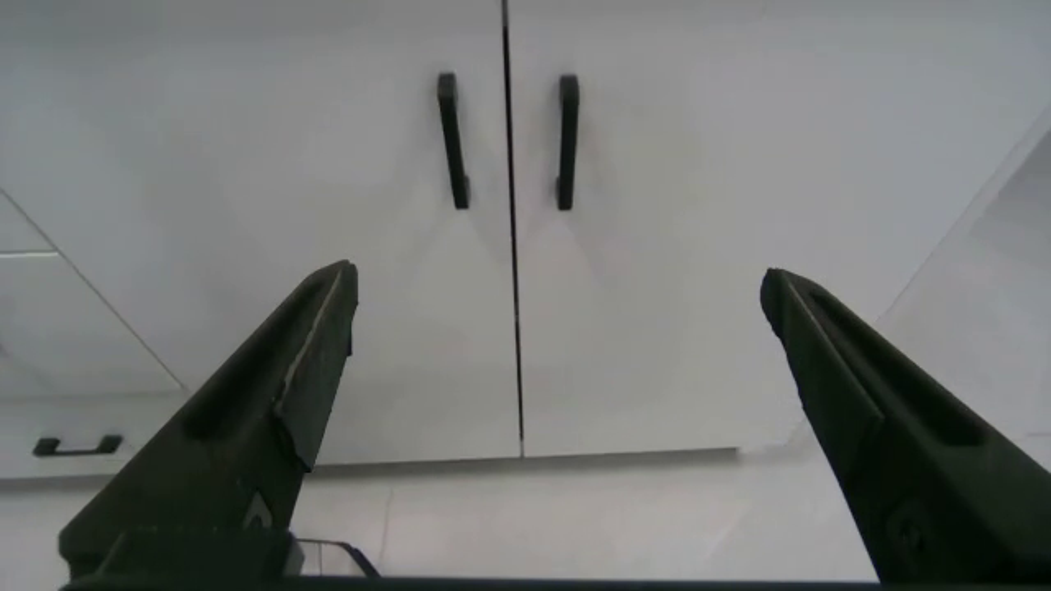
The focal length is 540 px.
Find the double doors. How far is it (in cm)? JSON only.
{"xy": [690, 296], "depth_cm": 48.9}
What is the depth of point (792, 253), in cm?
45.2
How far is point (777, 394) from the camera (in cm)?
60.4
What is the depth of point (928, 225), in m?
0.432
